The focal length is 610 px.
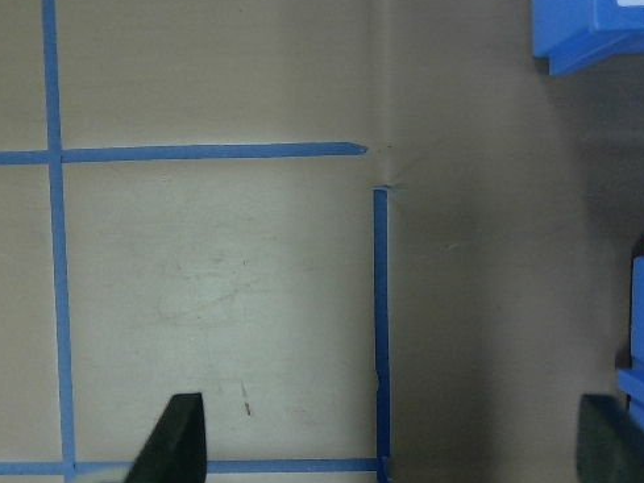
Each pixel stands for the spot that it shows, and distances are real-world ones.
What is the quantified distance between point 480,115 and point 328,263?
154mm

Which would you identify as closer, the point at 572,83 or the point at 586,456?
the point at 586,456

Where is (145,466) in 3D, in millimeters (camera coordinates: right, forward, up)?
(-32, 115, -41)

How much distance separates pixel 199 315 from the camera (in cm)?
45.8

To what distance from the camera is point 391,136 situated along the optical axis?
43.7 cm

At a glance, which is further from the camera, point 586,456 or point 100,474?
point 100,474

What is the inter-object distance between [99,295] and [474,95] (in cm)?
31.3

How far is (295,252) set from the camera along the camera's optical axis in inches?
17.69

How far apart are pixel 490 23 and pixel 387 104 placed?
0.092 m

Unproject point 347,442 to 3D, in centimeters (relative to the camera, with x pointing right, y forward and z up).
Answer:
(1.9, 46.4, -15.1)

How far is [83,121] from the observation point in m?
0.445

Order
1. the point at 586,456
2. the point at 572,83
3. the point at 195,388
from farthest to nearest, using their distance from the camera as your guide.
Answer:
1. the point at 195,388
2. the point at 572,83
3. the point at 586,456

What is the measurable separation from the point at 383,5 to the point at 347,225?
0.160 meters

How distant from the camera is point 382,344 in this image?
45.4 cm

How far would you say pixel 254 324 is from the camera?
0.457 meters

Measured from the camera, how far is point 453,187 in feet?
1.441

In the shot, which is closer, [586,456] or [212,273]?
[586,456]

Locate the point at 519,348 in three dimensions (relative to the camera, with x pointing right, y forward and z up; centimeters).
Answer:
(14.5, 45.1, -7.8)

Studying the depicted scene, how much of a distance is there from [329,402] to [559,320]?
17.9cm

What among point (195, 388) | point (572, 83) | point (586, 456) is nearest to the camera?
point (586, 456)

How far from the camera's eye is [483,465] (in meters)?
0.462

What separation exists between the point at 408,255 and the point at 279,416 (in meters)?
0.155

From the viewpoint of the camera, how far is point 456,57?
0.429 m
